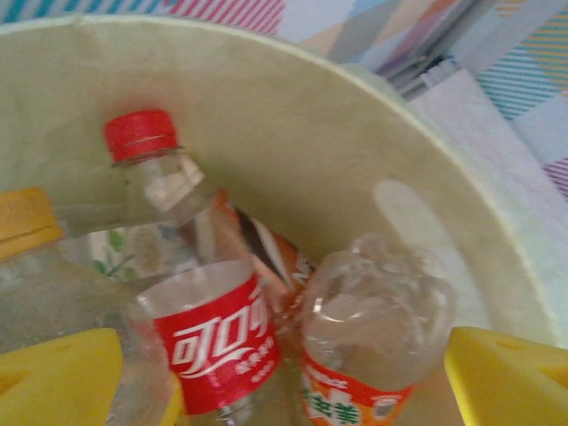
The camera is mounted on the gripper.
**Which is closer: the orange label at pixel (367, 397), point (109, 166)?**
The orange label at pixel (367, 397) is closer.

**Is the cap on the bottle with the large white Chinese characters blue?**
No, the cap on that bottle is red.

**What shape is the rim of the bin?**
Round and curved

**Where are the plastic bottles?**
The plastic bottles are inside the pale round bin.

